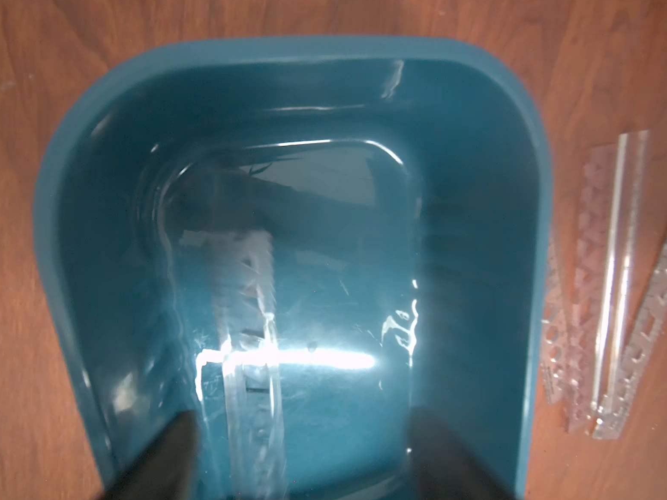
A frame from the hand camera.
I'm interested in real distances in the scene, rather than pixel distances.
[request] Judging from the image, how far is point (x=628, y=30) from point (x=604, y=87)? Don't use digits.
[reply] Three centimetres
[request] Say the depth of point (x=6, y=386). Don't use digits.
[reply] Twelve centimetres
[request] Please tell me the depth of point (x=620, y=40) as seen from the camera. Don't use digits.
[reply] Twenty centimetres
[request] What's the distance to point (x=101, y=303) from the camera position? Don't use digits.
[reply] Eight centimetres
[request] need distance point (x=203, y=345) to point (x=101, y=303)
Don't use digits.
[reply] Seven centimetres
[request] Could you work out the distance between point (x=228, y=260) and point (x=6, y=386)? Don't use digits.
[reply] Twelve centimetres
